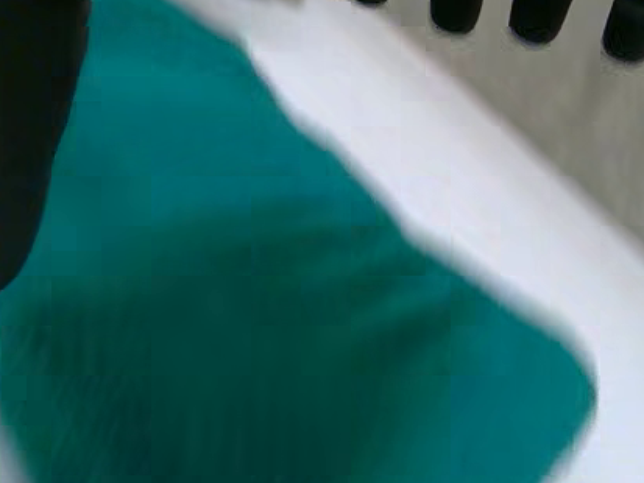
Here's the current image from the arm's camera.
- point column 409, row 70 depth estimate: 0.65 m
- point column 331, row 139 depth estimate: 0.39 m
- point column 629, row 156 depth estimate: 0.62 m
